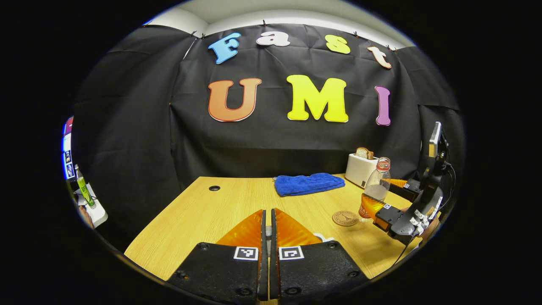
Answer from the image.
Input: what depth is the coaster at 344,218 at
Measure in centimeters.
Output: Roughly 34.3 cm from the viewpoint.
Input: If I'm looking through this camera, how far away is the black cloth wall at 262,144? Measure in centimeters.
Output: About 67.3 cm from the camera.
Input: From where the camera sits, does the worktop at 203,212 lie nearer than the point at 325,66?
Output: yes
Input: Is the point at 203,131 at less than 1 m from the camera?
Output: yes
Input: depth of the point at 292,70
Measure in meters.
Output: I'd say 0.611 m.
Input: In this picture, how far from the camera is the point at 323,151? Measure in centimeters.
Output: It's 68.0 cm away.
